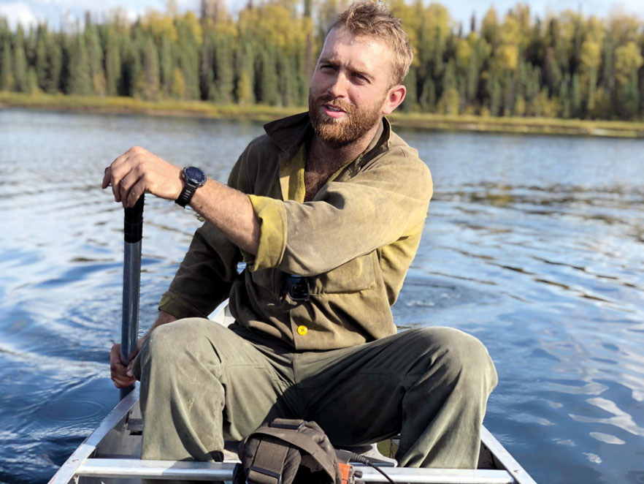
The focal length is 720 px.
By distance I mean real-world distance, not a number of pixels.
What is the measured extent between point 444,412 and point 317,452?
57 centimetres

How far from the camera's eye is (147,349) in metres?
2.76

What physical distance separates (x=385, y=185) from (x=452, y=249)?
31.5ft

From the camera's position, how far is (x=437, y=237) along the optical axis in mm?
13422

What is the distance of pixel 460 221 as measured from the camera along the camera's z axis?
51.5ft

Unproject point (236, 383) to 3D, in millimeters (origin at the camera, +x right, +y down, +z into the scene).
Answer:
(-350, 582, 2969)

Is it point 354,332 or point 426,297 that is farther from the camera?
point 426,297

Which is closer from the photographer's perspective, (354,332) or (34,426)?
(354,332)

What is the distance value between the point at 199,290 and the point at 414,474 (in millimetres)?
1456

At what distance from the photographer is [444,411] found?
2725mm

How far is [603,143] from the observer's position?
58312mm

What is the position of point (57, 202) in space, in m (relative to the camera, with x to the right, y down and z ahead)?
(-5.88, -0.88, 16.02)

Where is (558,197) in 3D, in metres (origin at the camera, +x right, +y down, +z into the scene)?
(7.08, -1.32, 21.62)

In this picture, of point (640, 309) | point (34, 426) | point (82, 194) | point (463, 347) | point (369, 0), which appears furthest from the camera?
point (82, 194)

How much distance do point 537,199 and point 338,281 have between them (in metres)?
18.8

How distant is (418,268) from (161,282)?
12.4 feet

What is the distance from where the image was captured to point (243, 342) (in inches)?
121

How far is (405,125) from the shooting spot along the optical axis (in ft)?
256

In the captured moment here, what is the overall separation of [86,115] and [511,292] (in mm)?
65605

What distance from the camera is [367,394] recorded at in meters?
3.02

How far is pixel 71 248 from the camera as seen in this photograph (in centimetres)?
1138

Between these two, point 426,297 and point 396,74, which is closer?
point 396,74

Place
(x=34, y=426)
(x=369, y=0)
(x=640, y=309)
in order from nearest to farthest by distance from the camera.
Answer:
(x=369, y=0) → (x=34, y=426) → (x=640, y=309)
